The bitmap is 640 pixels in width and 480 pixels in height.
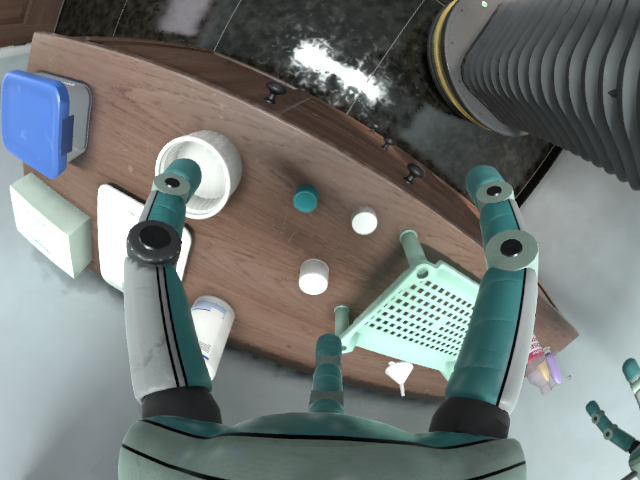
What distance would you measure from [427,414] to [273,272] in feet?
2.01

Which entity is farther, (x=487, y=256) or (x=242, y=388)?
(x=242, y=388)

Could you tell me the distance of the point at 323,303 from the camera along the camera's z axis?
0.39m

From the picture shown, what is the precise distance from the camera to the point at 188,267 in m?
0.37

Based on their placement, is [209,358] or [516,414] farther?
[516,414]

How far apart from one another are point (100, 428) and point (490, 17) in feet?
4.40

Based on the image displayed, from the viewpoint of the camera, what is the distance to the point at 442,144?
3.238 ft

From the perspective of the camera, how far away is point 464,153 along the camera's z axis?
1.00 meters

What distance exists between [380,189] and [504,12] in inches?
31.05

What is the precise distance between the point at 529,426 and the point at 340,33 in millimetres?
1579

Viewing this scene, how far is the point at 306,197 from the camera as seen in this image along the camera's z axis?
276 millimetres

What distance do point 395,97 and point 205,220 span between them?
904 mm

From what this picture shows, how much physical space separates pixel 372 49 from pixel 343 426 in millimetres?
1089

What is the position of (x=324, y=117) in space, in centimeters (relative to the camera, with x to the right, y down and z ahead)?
(0.9, -25.4, 50.7)

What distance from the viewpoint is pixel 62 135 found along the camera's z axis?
188 millimetres

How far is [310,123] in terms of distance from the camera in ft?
1.22

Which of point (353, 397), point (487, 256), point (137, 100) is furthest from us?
point (353, 397)

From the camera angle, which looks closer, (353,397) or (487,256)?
(487,256)

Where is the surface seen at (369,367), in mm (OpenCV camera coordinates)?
(102, 262, 492)

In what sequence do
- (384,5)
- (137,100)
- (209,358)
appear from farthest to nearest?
(384,5), (209,358), (137,100)

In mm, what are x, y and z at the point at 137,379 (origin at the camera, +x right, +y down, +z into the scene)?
(-40, 30, 42)

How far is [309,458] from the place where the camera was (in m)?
0.02

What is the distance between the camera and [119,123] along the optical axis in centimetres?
24.4
